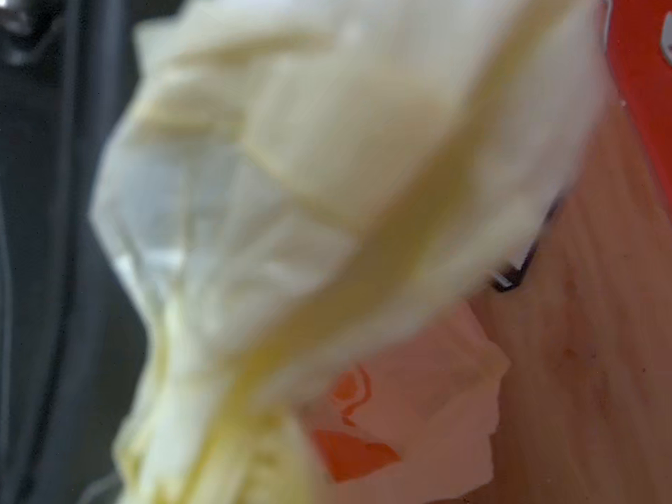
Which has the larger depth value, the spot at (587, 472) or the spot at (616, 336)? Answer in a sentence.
In this photo, of the spot at (587, 472) and the spot at (616, 336), the more distant one is the spot at (616, 336).
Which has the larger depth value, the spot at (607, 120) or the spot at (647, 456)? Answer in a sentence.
In this photo, of the spot at (607, 120) and the spot at (647, 456), the more distant one is the spot at (607, 120).
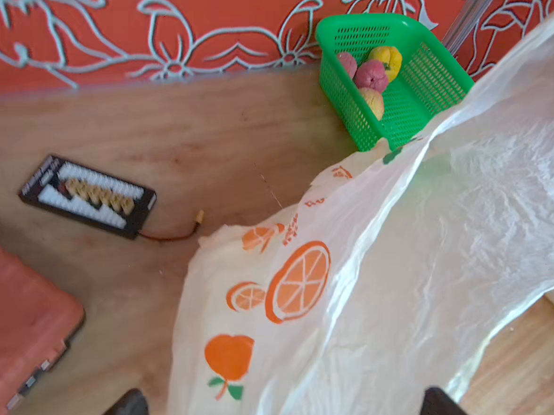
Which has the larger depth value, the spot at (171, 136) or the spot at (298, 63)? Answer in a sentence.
In this photo, of the spot at (171, 136) and the spot at (298, 63), the more distant one is the spot at (298, 63).
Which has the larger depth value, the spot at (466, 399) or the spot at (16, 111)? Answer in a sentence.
In this photo, of the spot at (466, 399) and the spot at (16, 111), the more distant one is the spot at (16, 111).
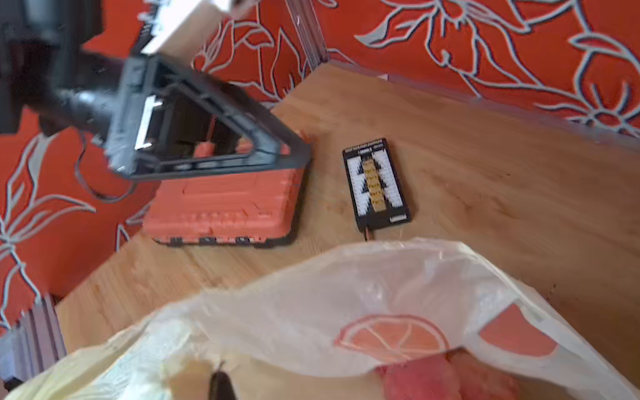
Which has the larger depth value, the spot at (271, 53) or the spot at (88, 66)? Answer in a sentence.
In this photo, of the spot at (271, 53) and the spot at (88, 66), the more distant one is the spot at (271, 53).
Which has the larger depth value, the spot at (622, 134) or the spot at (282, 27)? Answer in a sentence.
In this photo, of the spot at (622, 134) and the spot at (282, 27), the more distant one is the spot at (282, 27).
